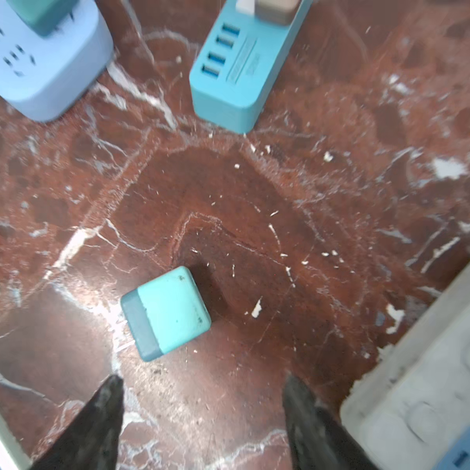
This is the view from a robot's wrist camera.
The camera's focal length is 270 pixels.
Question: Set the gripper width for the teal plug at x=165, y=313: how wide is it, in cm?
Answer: Somewhere near 4.8 centimetres.

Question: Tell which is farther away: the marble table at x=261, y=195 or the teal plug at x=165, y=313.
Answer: My answer is the marble table.

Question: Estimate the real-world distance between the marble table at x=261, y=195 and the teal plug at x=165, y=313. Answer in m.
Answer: Estimated: 0.102 metres.

